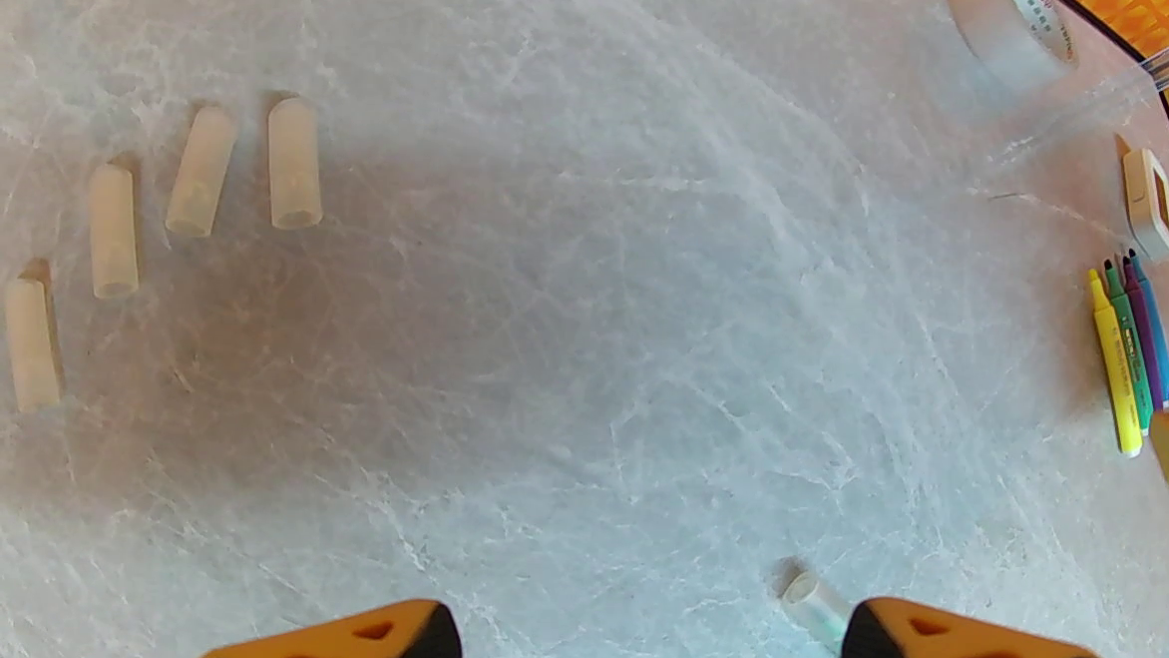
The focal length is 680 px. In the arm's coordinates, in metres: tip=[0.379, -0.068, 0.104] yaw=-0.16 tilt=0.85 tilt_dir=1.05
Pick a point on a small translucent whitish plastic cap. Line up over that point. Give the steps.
Small translucent whitish plastic cap: at (809, 599)
Where the gripper would land: (471, 551)
Error right in the image ≈ 0.117 m
Error up in the image ≈ -0.024 m
Image right, in the arm's axes = (cos(yaw), sin(yaw)) = (cos(-0.16), sin(-0.16)) = (0.987, -0.159)
Image up, in the arm's axes = (-sin(yaw), cos(yaw)) = (0.159, 0.987)
Move = error right × image right + error up × image up = 0.117 × (0.987, -0.159) + (-0.024) × (0.159, 0.987) = (0.112, -0.042) m
New position = tip + move = (0.379, -0.068) + (0.112, -0.042) = (0.491, -0.110) m
Distance to move = √(0.112² + (-0.042)²) = 0.120 m
Lined up before the move (within 0.02 m)? 0.120 ≥ 0.02, so no
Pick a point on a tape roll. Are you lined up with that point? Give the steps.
Tape roll: at (1008, 17)
Where the gripper would land: (471, 551)
Error right in the image ≈ 0.277 m
Error up in the image ≈ 0.270 m
Image right, in the arm's axes = (cos(yaw), sin(yaw)) = (cos(-0.16), sin(-0.16)) = (0.987, -0.159)
Image up, in the arm's axes = (-sin(yaw), cos(yaw)) = (0.159, 0.987)
Move = error right × image right + error up × image up = 0.277 × (0.987, -0.159) + 0.270 × (0.159, 0.987) = (0.316, 0.222) m
New position = tip + move = (0.379, -0.068) + (0.316, 0.222) = (0.695, 0.154) m
Distance to move = √(0.316² + 0.222²) = 0.386 m
Lined up (within 0.02 m)? 0.386 ≥ 0.02, so no
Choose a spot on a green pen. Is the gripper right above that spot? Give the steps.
Green pen: at (1119, 298)
Where the gripper would land: (471, 551)
Error right in the image ≈ 0.394 m
Error up in the image ≈ 0.116 m
Image right, in the arm's axes = (cos(yaw), sin(yaw)) = (cos(-0.16), sin(-0.16)) = (0.987, -0.159)
Image up, in the arm's axes = (-sin(yaw), cos(yaw)) = (0.159, 0.987)
Move = error right × image right + error up × image up = 0.394 × (0.987, -0.159) + 0.116 × (0.159, 0.987) = (0.407, 0.052) m
New position = tip + move = (0.379, -0.068) + (0.407, 0.052) = (0.786, -0.016) m
Distance to move = √(0.407² + 0.052²) = 0.410 m
Lined up (within 0.02 m)? 0.410 ≥ 0.02, so no
